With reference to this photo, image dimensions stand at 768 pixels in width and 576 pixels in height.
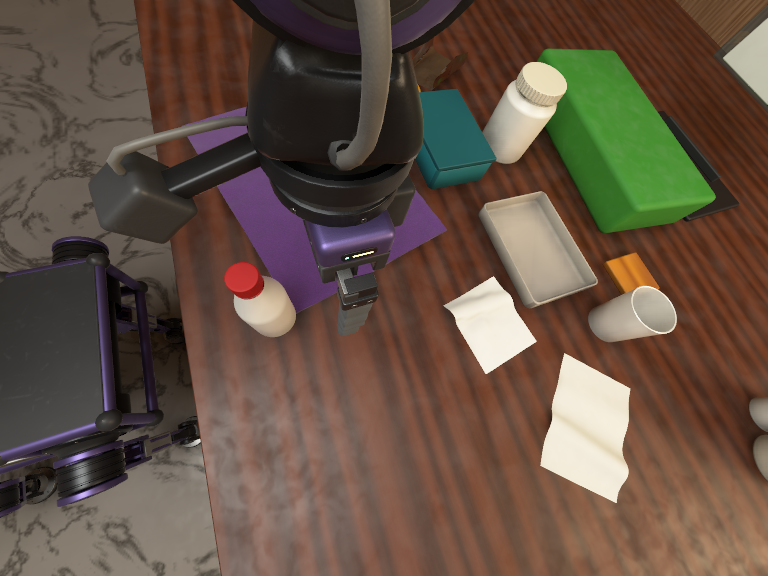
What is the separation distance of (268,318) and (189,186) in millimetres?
255

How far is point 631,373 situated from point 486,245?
0.318 meters

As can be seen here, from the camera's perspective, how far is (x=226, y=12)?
2.179 feet

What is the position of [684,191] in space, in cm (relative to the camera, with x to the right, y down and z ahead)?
(55.1, -17.7, 56.4)

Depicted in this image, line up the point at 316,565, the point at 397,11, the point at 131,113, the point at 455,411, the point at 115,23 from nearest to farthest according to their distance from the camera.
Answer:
the point at 397,11 → the point at 316,565 → the point at 455,411 → the point at 131,113 → the point at 115,23

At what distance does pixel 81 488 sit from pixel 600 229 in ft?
3.391

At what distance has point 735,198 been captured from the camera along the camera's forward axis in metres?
0.711

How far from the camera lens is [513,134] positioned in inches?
22.41

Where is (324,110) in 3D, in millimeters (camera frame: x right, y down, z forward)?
(-17, -50, 87)

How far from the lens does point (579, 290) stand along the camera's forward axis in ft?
1.704

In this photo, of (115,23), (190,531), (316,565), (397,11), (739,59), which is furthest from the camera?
(115,23)

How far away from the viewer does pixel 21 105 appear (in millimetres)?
1345

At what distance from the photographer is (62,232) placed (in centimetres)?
118.0

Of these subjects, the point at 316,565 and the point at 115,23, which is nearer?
the point at 316,565

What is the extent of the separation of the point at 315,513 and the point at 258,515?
0.066 m

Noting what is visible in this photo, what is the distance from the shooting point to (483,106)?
0.694 m

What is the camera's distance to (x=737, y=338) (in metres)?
0.576

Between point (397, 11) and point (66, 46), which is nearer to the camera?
point (397, 11)

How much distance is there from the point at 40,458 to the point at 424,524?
2.392 feet

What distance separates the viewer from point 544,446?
445 mm

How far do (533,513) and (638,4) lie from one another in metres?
1.510

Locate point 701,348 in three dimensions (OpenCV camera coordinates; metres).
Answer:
(0.572, 0.109, 0.554)

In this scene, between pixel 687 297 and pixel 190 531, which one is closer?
pixel 687 297
